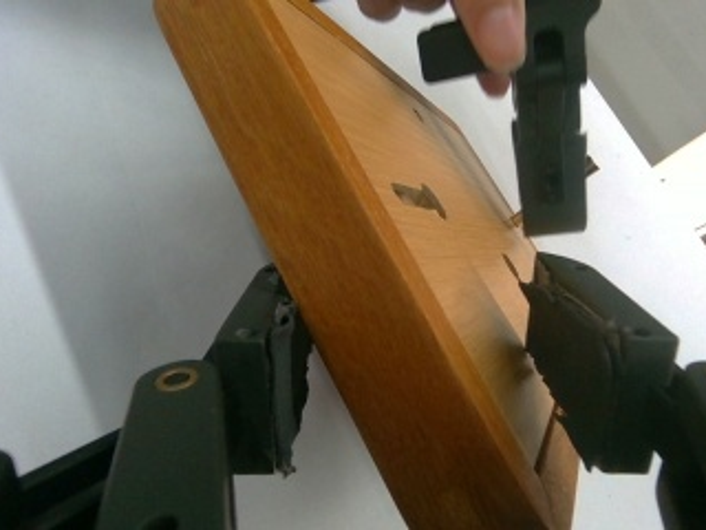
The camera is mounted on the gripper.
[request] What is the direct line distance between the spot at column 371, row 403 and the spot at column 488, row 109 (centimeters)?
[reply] Approx. 27 cm
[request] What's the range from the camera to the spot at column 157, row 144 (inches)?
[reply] Approx. 6 in
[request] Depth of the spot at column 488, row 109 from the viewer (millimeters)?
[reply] Approx. 301 mm
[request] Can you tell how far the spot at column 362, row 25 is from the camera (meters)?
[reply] Approx. 0.27 m
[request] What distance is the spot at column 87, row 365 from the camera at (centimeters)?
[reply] Approx. 12 cm
